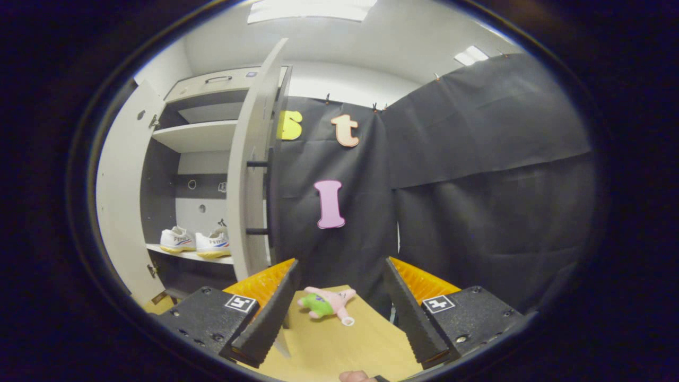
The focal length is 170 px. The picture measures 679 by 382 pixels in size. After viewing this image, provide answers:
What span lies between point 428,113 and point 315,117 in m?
0.763

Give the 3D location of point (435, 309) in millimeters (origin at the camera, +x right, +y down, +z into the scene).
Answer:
(49, 67, 57)

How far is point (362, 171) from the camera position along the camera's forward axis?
1110 mm

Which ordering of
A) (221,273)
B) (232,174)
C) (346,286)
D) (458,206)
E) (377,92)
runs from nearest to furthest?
1. (232,174)
2. (221,273)
3. (458,206)
4. (346,286)
5. (377,92)

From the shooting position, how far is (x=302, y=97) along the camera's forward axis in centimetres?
107.6

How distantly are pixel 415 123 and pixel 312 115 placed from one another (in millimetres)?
713

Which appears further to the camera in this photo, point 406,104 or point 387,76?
point 387,76

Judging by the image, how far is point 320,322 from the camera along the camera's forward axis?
47.5 centimetres

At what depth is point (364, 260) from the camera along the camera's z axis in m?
1.014

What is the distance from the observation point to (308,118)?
1.075 meters

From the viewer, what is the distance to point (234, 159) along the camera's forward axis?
0.538 ft

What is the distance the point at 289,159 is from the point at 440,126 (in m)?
0.907

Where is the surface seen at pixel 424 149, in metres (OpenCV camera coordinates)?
(0.481, -0.296, 0.853)

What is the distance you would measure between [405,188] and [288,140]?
0.816 m

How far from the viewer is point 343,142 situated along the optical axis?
3.625 ft

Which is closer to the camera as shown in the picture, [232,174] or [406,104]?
[232,174]

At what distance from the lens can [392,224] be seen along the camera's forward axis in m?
1.085
